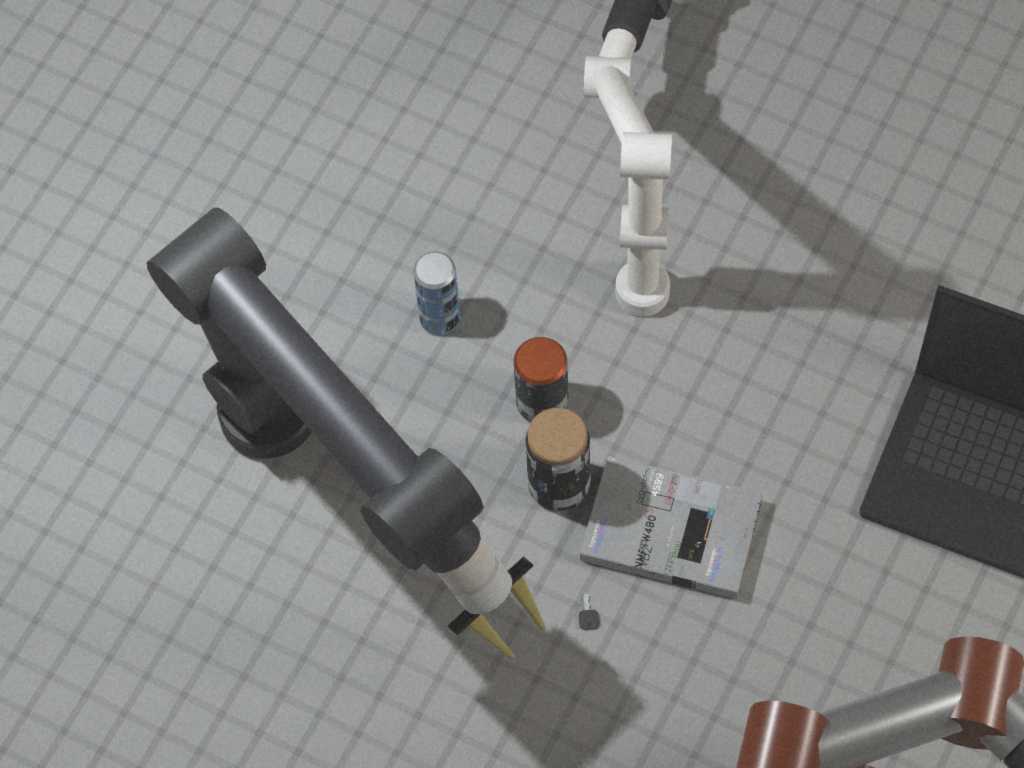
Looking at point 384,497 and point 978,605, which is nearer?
point 384,497

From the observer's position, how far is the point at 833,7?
142.86 inches

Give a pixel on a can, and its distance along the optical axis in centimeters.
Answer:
(437, 293), 332.1 centimeters

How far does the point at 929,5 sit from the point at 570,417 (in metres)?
0.85

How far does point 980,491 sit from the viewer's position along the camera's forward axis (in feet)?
10.81

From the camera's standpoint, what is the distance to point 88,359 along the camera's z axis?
3427 mm

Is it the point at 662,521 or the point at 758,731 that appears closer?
the point at 758,731

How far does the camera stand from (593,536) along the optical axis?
128.87 inches

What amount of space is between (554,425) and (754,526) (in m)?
0.28

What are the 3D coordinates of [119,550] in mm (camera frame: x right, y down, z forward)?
(-486, 206, 3309)

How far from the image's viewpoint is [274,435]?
3.33 m

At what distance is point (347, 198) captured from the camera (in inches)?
138.59

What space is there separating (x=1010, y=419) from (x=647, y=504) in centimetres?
47.0

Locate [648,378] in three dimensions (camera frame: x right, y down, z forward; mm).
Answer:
(173, -7, 3391)

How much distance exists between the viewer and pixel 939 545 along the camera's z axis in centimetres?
327.3

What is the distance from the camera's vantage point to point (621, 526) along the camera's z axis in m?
3.28

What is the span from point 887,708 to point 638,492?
0.54 metres
